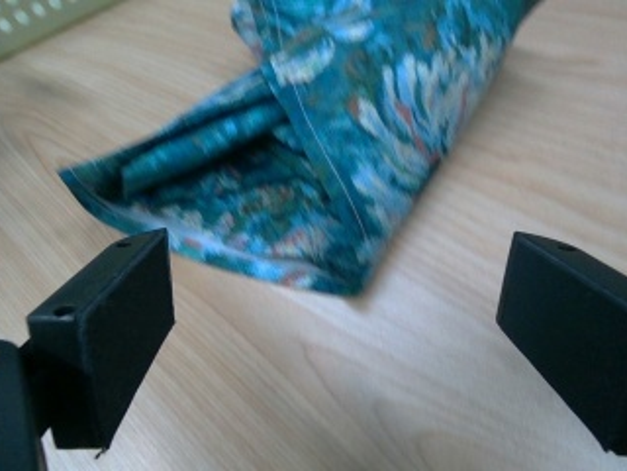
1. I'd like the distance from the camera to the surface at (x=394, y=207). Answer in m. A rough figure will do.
The distance from the camera to the surface at (x=394, y=207) is 0.16 m.
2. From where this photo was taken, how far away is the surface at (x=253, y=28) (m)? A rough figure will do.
From where the picture was taken, the surface at (x=253, y=28) is about 0.25 m away.
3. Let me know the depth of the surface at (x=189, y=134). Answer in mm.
In camera coordinates, the surface at (x=189, y=134) has a depth of 180 mm.
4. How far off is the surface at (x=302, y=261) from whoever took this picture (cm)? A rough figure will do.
The surface at (x=302, y=261) appears at a camera distance of 17 cm.
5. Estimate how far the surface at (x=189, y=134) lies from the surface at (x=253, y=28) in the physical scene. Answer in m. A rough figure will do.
From the surface at (x=253, y=28) to the surface at (x=189, y=134) it is 0.11 m.
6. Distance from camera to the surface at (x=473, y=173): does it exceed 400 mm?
No.
